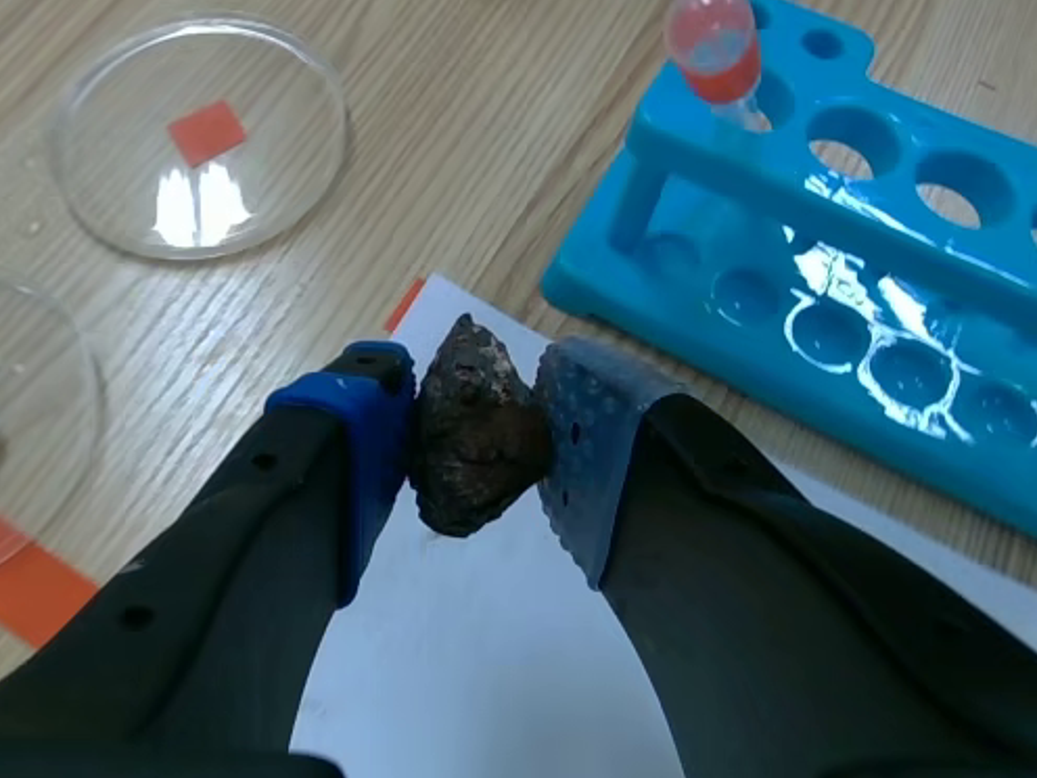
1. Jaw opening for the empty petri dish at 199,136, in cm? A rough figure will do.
About 9 centimetres.
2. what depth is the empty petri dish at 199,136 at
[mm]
Depth: 257 millimetres.
